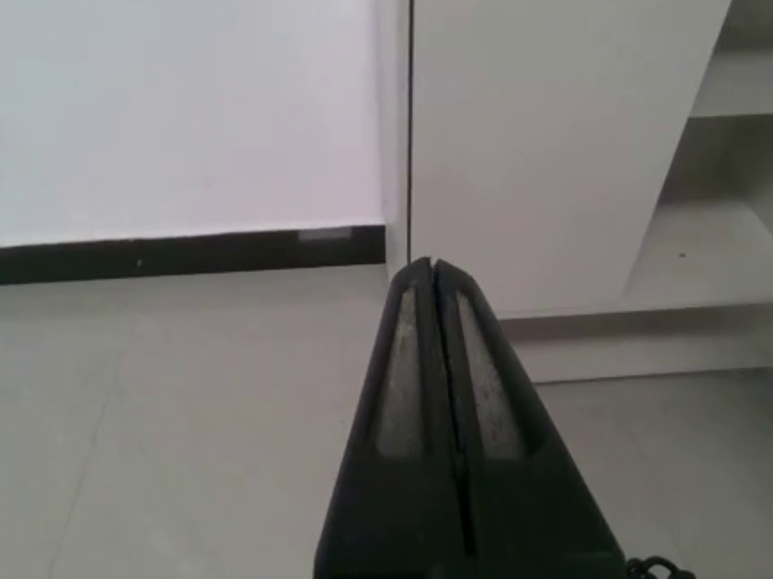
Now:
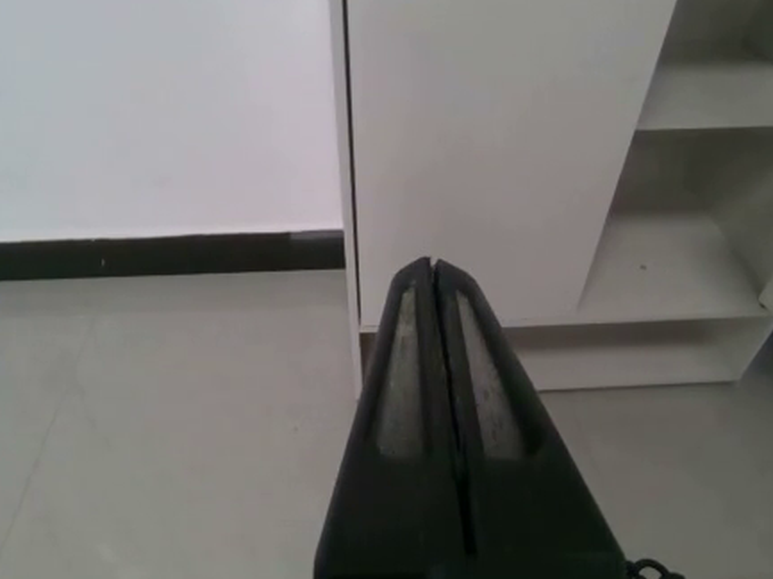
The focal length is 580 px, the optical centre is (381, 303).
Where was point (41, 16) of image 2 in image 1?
[86, 19]
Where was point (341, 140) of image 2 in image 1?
[398, 132]
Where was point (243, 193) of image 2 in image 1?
[280, 191]
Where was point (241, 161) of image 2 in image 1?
[279, 159]
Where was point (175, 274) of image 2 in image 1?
[212, 272]
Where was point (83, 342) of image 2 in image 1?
[124, 341]
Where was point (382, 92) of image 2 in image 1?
[440, 84]
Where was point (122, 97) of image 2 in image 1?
[162, 97]
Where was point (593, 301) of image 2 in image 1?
[636, 288]
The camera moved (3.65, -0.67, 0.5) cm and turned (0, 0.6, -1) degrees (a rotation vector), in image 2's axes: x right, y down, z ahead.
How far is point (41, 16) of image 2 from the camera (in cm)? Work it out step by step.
In image 1: (86, 19)
Lens distortion: small
Without the rotation = (86, 19) rotated by (0, -0.6, 1) degrees = (83, 12)
Disparity in x = 83 − 41 = 42 px
Pixels from centre = 83 − 381 = -298 px
Depth = (focal length × move right − pixels from centre × move ahead) / disparity = (580 × 3.65 − (-298) × 0.5) / 42 = (2117 − (-149)) / 42 = 2266 / 42 = 54.0 cm
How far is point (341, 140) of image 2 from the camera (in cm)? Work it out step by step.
In image 1: (398, 132)
Lens distortion: small
Without the rotation = (398, 132) rotated by (0, -0.6, 1) degrees = (395, 132)
Disparity in x = 395 − 341 = 54 px
Pixels from centre = 395 − 381 = 14 px
Depth = (focal length × move right − pixels from centre × move ahead) / disparity = (580 × 3.65 − 14 × 0.5) / 54 = (2117 − 7) / 54 = 2110 / 54 = 39.1 cm
